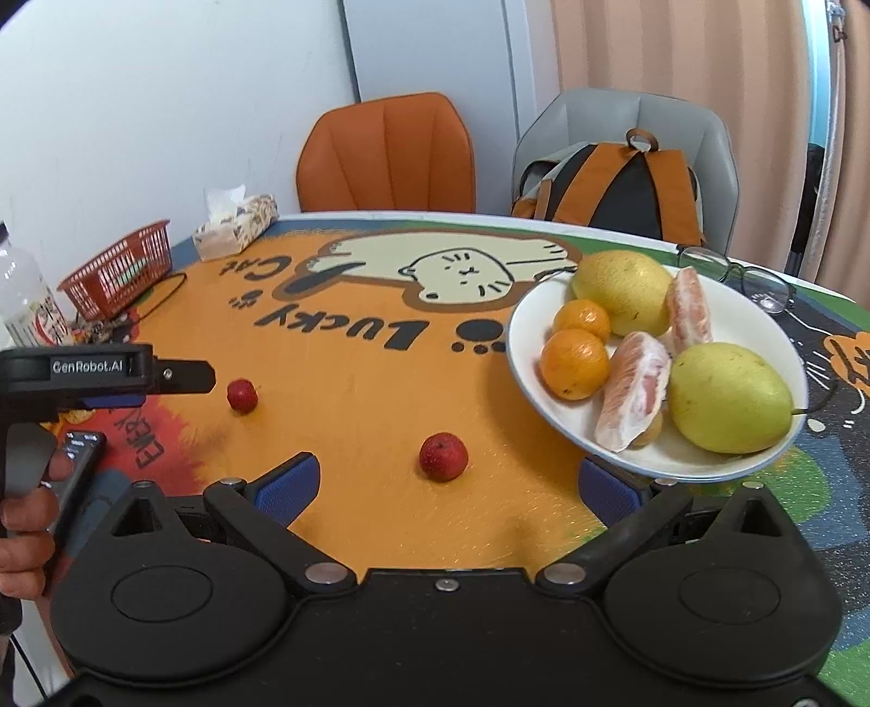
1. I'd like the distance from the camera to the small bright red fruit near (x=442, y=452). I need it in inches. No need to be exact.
The small bright red fruit near (x=442, y=452) appears at a camera distance of 8 in.
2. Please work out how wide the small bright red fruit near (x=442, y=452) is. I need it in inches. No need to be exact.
The small bright red fruit near (x=442, y=452) is roughly 1 in across.
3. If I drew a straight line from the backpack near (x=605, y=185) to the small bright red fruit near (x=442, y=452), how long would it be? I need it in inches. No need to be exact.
A string stretched from the backpack near (x=605, y=185) to the small bright red fruit near (x=442, y=452) would measure 24 in.
